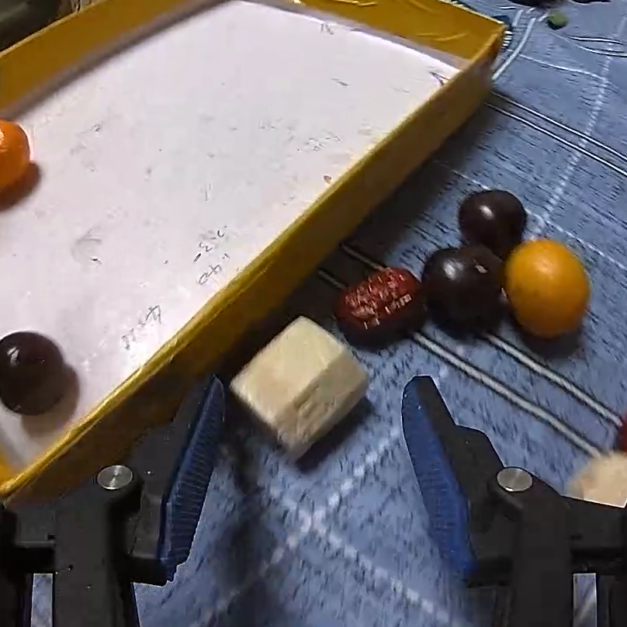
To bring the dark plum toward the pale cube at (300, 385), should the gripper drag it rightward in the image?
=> yes
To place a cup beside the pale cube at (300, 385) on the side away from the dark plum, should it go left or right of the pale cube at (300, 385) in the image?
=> right
